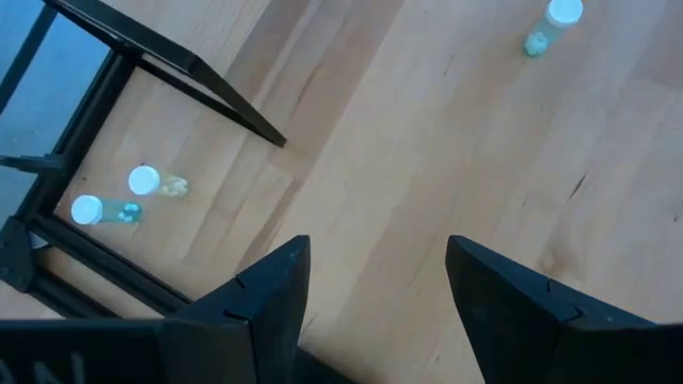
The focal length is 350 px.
est. distance point column 165, row 243 to point column 618, row 17 (inches) = 20.5
point column 156, row 348/point column 204, row 121 farther from lens = point column 204, row 121
point column 618, row 17 depth value (inches) = 13.5
estimated depth of point column 165, row 243 (inches) = 14.6
